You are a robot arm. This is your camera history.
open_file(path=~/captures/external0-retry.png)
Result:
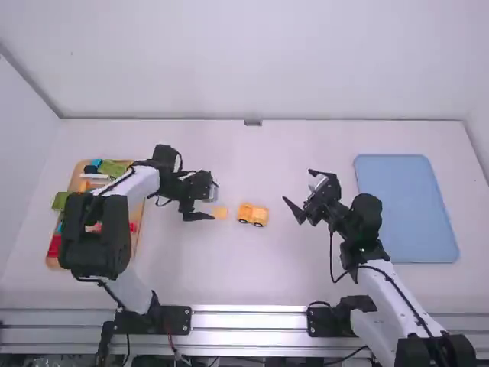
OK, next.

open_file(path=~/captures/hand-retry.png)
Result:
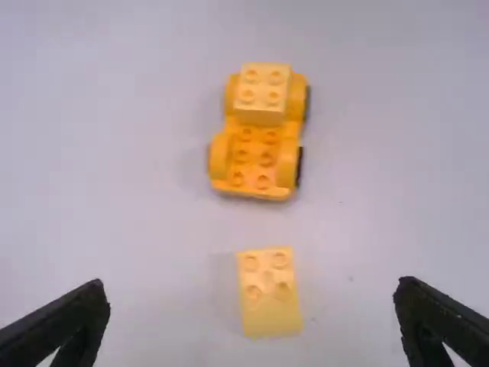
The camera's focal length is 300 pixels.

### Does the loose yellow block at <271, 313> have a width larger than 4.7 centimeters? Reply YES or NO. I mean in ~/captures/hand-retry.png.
NO.

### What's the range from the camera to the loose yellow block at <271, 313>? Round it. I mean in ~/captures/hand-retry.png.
It's 16 centimeters away.

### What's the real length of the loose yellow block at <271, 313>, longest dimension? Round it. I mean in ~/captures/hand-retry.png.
My estimate is 5 centimeters.

